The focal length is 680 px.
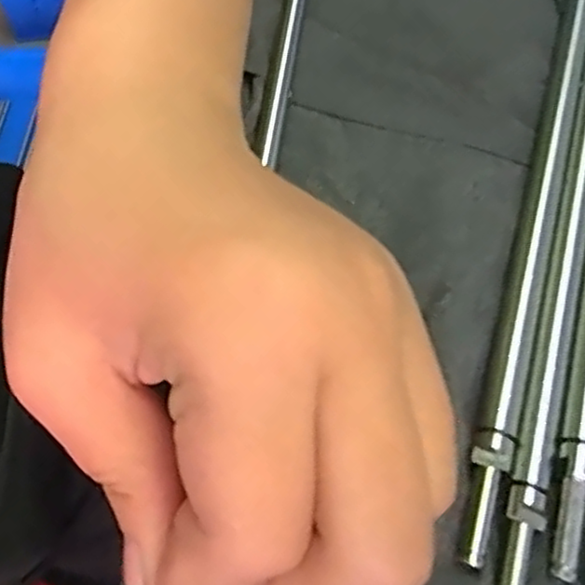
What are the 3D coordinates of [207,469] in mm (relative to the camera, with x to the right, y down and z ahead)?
(-14, 27, 106)

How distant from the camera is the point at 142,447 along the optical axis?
131 millimetres

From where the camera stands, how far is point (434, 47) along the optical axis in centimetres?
21.5

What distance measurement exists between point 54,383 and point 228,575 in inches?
1.82

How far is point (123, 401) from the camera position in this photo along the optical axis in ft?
0.422

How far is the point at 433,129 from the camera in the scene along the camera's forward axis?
199 millimetres

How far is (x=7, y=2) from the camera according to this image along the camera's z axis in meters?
1.095

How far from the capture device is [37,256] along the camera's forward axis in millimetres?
127

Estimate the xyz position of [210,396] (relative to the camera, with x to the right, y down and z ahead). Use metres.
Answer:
(-0.013, 0.015, 0.102)

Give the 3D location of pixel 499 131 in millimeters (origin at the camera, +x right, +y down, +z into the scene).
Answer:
(57, -46, 198)

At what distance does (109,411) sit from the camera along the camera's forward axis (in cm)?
12.8

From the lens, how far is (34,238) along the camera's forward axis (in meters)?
0.128

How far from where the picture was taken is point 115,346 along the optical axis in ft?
0.407
